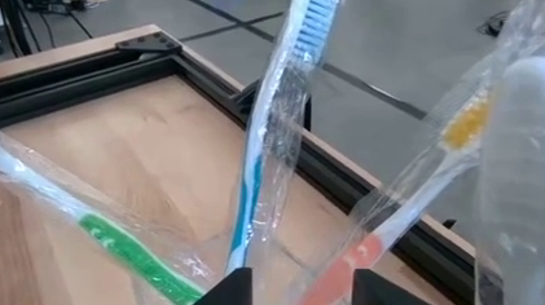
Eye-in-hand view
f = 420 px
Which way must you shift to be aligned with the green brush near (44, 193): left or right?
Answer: Left
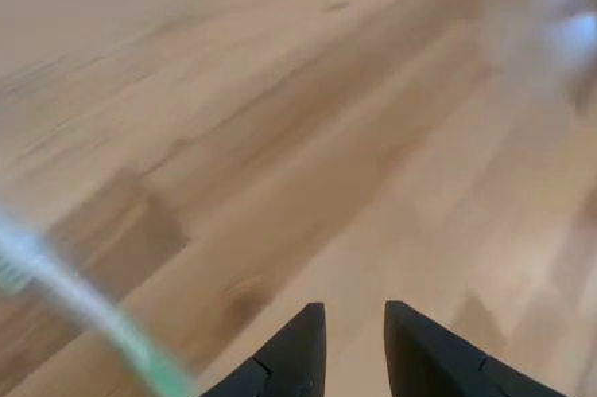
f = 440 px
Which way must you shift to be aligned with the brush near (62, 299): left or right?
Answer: Left
